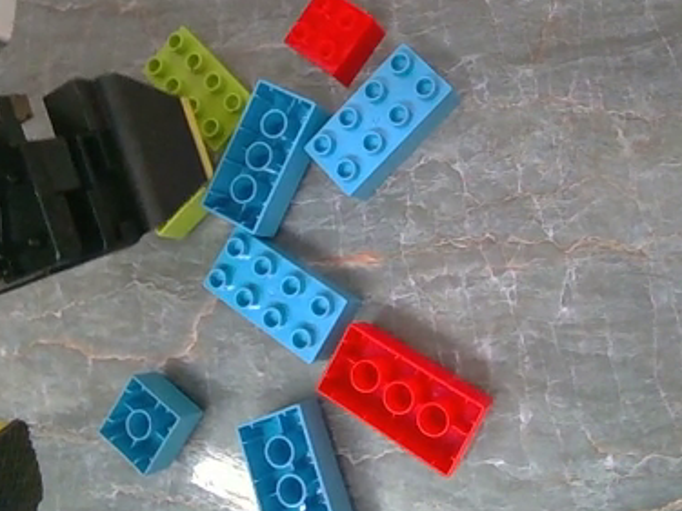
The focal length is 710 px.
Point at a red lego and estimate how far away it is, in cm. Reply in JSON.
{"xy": [379, 379], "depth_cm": 28.5}
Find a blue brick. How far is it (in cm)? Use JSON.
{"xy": [306, 506], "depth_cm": 29.0}
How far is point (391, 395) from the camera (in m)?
0.285
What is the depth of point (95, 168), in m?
0.248
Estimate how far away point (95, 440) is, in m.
0.347
